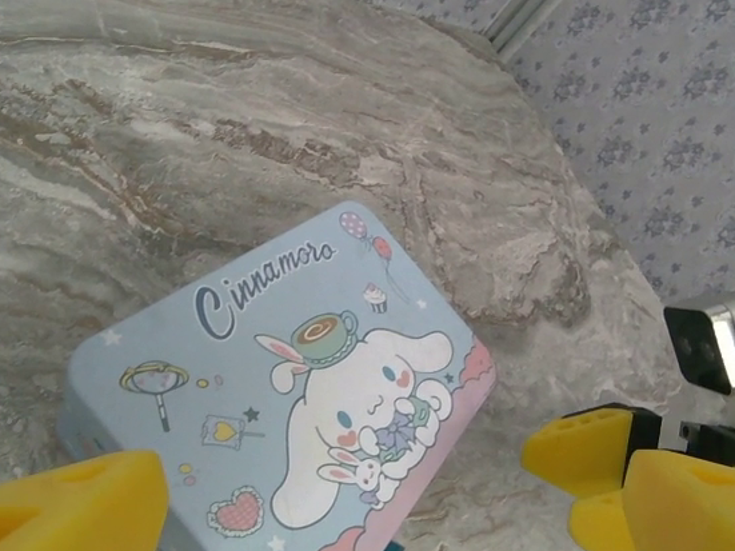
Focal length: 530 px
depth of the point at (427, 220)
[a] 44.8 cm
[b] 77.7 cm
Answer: a
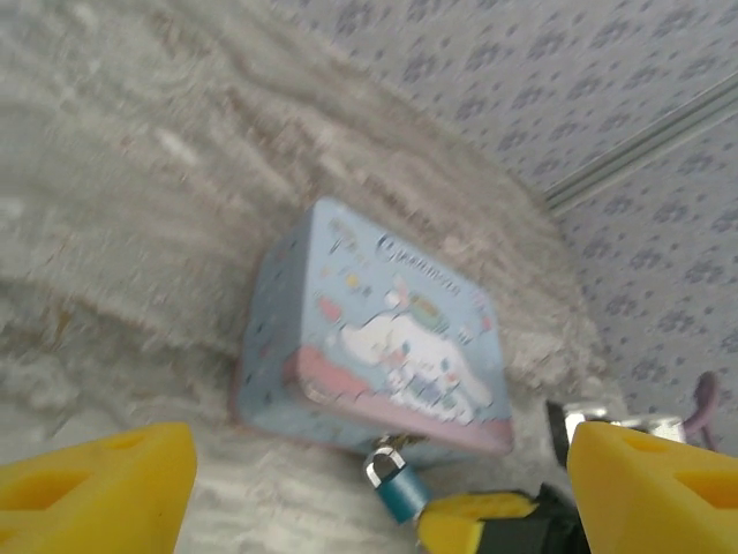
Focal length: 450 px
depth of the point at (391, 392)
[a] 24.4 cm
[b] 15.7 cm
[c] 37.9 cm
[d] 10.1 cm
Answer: a
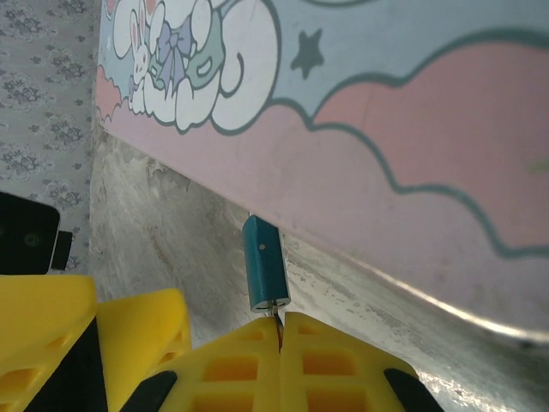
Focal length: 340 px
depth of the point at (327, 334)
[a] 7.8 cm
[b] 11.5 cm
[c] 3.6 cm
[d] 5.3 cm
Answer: a
